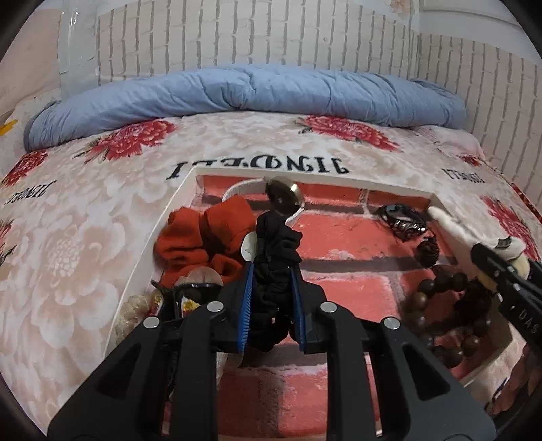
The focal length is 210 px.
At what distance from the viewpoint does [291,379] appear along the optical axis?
101 millimetres

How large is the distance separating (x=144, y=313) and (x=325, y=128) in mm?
532

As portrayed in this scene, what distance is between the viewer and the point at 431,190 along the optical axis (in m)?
0.293

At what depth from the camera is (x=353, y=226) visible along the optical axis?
21.7 centimetres

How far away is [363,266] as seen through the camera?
0.175 metres

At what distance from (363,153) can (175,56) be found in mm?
955

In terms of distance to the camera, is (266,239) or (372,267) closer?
(266,239)

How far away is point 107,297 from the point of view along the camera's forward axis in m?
0.126

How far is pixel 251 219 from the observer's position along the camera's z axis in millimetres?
142

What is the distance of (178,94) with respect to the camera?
1.618 ft

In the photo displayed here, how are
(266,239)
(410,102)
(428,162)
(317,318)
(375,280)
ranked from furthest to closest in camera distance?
(410,102) → (428,162) → (375,280) → (266,239) → (317,318)

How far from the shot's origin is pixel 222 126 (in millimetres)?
446

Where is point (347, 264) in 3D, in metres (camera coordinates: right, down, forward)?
(0.068, 0.043, 0.177)

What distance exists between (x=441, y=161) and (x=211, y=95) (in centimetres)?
70.5

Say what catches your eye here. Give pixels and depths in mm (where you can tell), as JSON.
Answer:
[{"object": "rolled blue quilt", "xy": [244, 92], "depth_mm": 529}, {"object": "black clip", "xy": [190, 292], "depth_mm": 96}, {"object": "red scrunchie", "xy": [203, 234], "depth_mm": 140}, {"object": "black bracelet", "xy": [403, 219]}, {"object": "black scrunchie", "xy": [276, 244], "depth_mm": 123}, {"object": "white-rimmed tray", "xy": [176, 200], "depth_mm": 185}]

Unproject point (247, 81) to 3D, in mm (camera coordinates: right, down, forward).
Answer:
(-72, -403, 536)

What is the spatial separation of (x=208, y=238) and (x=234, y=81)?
559mm

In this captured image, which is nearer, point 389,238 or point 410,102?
point 389,238
